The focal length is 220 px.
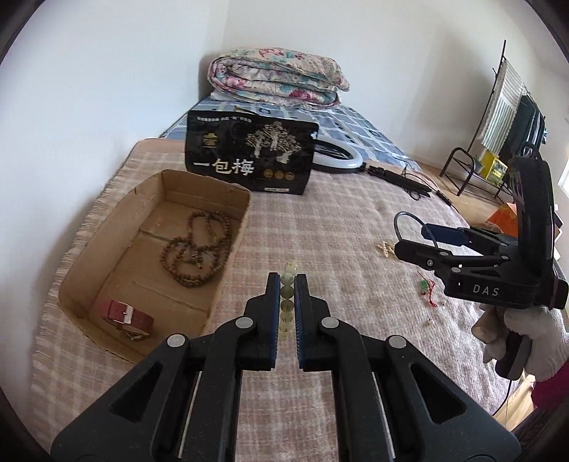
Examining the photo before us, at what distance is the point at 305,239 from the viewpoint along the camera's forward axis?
0.35 meters

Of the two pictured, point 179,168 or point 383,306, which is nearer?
point 383,306

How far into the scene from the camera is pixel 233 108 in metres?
0.88

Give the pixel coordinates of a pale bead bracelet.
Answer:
[287, 281]

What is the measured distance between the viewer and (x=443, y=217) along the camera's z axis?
1.634ft

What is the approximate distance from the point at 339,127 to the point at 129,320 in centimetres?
103.6

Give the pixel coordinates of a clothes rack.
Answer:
(498, 142)

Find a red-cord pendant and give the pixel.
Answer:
(427, 288)

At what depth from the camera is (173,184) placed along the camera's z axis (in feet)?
1.05

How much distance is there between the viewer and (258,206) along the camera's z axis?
38.7cm

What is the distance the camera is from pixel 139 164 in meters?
0.41

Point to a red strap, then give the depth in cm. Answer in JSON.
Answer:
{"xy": [125, 315], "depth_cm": 14.8}

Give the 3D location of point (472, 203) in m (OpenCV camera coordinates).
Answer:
(1.757, -0.191, 1.493)

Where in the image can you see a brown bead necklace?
[199, 249]

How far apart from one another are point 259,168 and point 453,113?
2.25 m

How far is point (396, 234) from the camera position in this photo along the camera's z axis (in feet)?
1.30

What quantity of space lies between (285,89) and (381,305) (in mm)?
1089

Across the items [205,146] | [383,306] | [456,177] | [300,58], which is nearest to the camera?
[383,306]

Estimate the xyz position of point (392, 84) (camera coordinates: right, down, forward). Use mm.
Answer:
(868, -1125, 1351)

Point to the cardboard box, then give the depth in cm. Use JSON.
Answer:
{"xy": [107, 242], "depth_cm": 21.5}

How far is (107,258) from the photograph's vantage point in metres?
0.22

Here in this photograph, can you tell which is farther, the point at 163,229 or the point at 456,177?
the point at 456,177

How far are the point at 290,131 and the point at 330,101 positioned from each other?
0.90m
